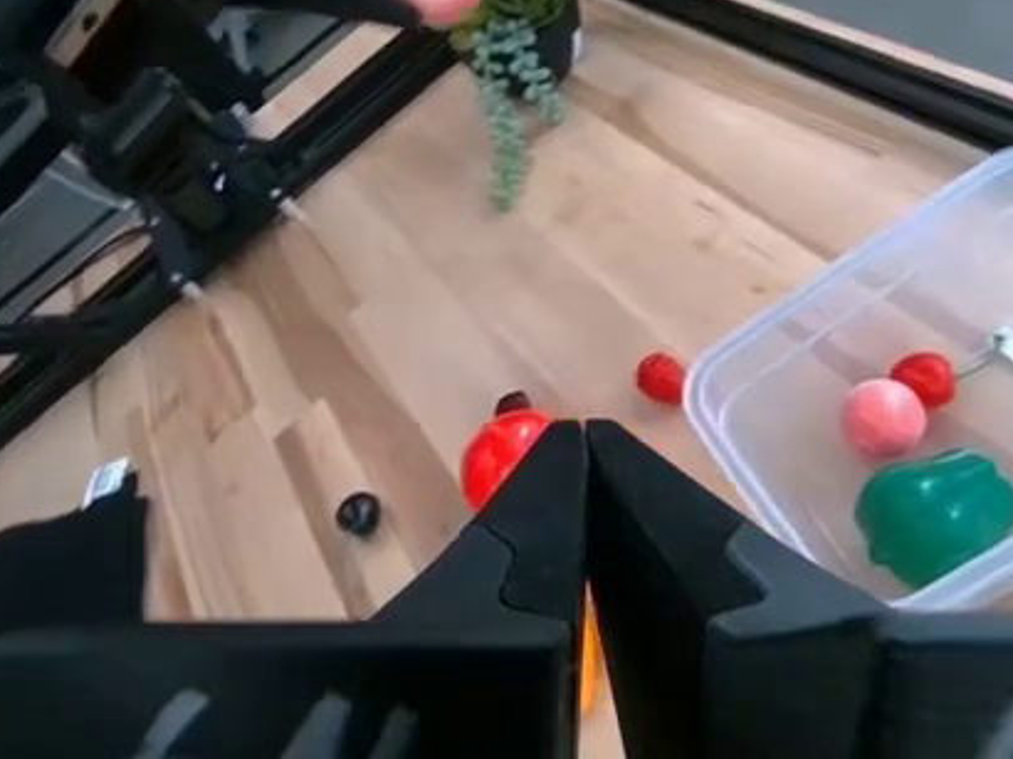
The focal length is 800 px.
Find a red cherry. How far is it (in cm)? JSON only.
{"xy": [925, 372], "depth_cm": 33.4}
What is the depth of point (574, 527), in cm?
7.3
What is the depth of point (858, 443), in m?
0.331
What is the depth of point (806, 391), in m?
0.379
